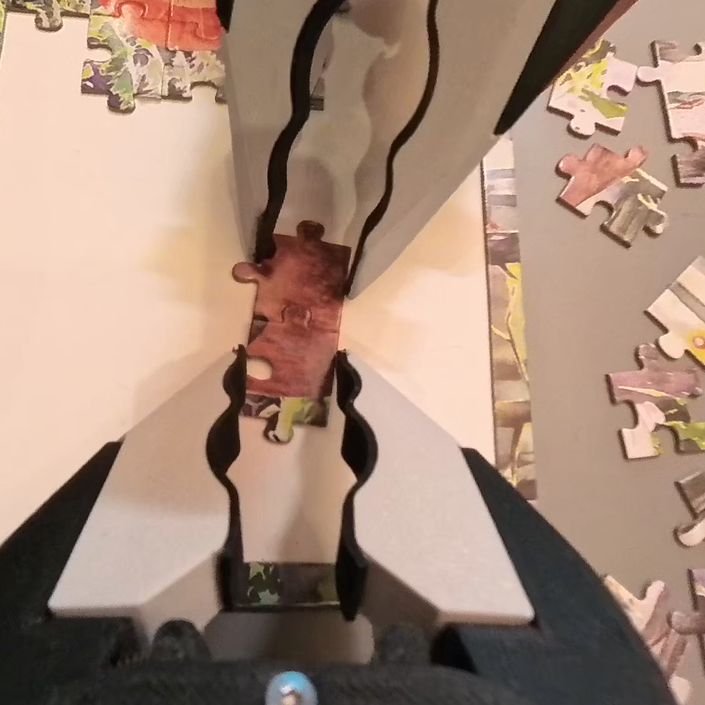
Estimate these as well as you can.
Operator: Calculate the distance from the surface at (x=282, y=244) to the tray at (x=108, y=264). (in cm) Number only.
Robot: 6.3
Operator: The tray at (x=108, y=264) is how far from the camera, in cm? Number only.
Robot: 15.1
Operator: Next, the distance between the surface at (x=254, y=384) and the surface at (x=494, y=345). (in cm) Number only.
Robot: 8.8
